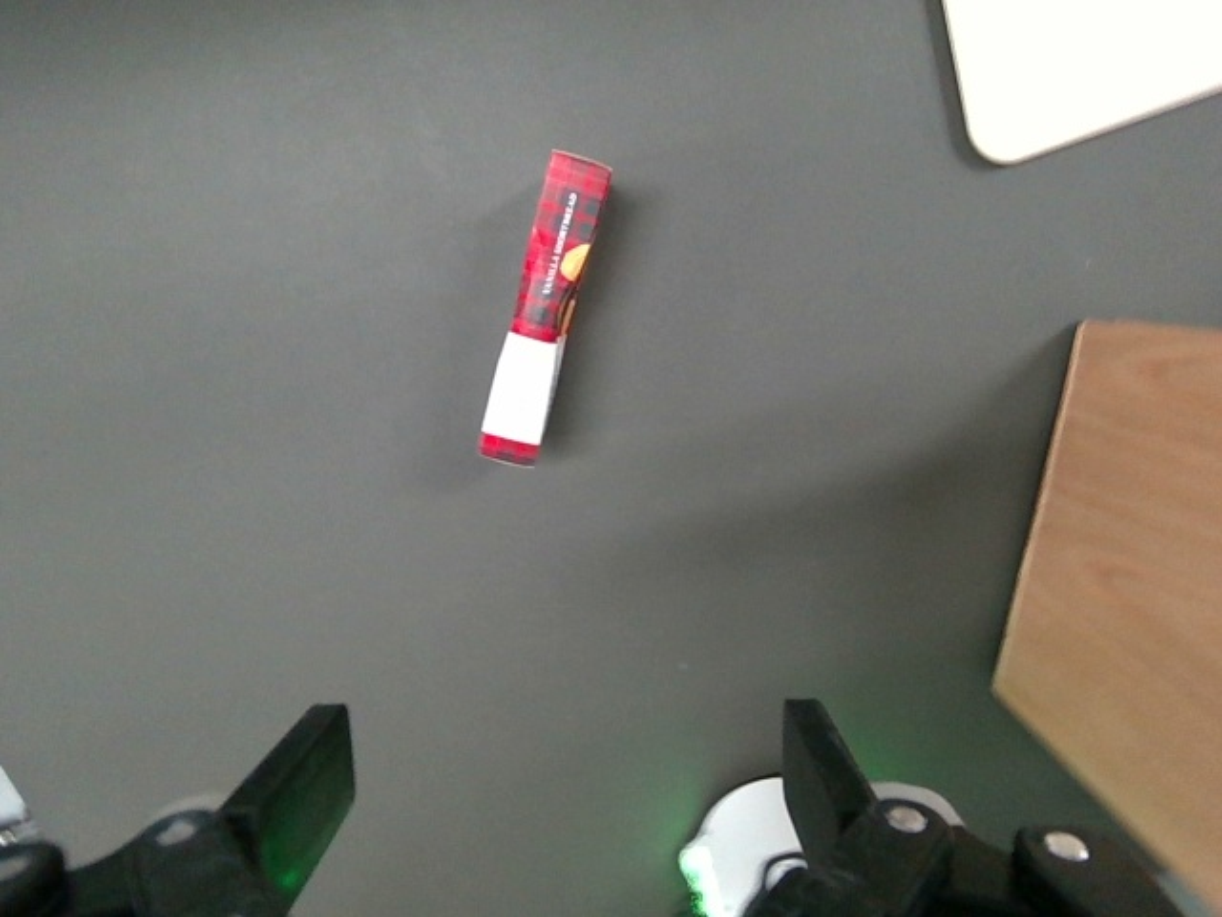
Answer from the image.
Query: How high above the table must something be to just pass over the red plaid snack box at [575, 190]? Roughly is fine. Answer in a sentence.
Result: It reaches 10 cm.
